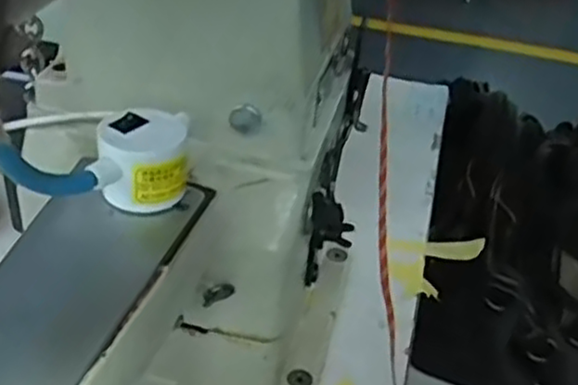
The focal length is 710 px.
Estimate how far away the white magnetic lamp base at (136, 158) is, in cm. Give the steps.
Edges: (138, 108), (138, 213)
Actual size ≈ 4.5 cm
Size in pixels = 213 - 108 = 105 px
Depth = focal length · actual size / size in pixels = 710 · 4.5 / 105 = 30.4 cm
